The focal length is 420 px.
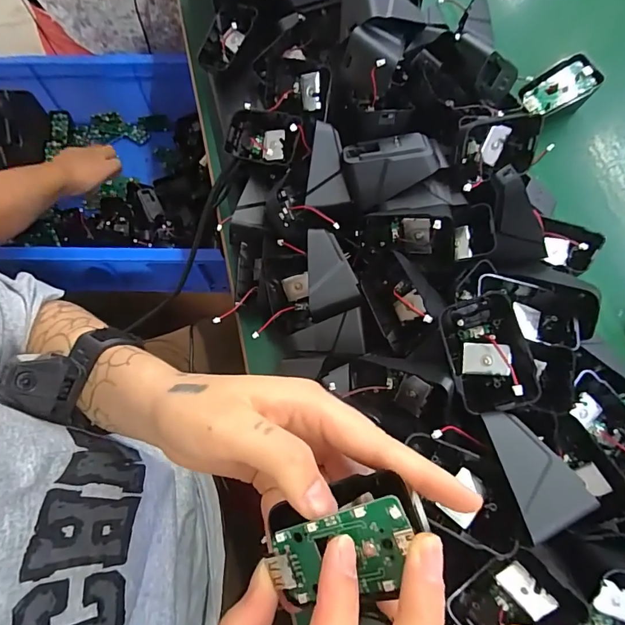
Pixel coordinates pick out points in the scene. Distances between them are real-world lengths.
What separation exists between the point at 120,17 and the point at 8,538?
0.895 meters

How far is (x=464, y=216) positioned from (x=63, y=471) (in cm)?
31.8

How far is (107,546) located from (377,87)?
1.255 feet

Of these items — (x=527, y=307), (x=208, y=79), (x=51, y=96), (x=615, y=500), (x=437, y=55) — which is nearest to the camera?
(x=615, y=500)

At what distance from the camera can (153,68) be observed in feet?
2.446

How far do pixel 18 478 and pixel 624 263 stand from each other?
48.6cm

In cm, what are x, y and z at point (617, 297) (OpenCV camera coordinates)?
(26.9, -1.2, 38.1)

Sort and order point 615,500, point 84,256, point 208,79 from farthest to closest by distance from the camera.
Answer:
point 84,256
point 208,79
point 615,500

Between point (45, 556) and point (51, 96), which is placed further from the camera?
point (51, 96)

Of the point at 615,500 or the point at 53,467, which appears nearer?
the point at 53,467

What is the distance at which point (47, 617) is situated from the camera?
214 mm

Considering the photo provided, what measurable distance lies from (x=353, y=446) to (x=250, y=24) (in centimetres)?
41.5

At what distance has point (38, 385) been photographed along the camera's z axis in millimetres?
232

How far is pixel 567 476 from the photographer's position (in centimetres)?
21.9

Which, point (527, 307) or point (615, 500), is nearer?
point (615, 500)

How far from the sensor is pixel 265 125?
379mm

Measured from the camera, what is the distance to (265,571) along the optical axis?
17.0 centimetres

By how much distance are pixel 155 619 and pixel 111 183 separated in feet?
2.375

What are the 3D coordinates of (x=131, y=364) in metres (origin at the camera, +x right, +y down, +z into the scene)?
(-0.105, 0.030, 0.241)

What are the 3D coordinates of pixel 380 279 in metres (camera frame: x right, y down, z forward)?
(0.052, -0.025, 0.323)

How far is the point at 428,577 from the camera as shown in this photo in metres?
0.139

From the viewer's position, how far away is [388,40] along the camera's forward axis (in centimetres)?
33.0

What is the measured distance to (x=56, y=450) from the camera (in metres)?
0.230
